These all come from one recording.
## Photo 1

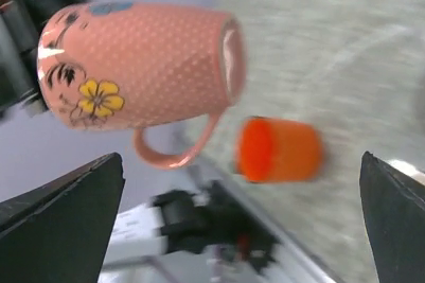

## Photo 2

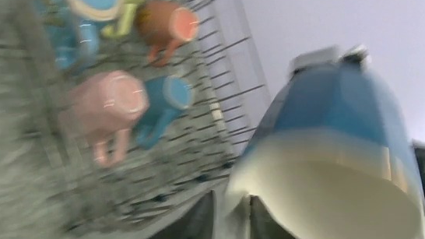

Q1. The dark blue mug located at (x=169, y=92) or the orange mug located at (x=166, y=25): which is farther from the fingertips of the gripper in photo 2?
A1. The orange mug

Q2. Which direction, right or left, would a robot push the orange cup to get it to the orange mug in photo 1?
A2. Left

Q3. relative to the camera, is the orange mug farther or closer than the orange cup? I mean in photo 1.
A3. Closer

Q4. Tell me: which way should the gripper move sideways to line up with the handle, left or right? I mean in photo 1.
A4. Left

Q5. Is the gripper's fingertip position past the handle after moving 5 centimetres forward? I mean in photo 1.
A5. No

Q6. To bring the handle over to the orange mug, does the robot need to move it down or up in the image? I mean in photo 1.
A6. Up

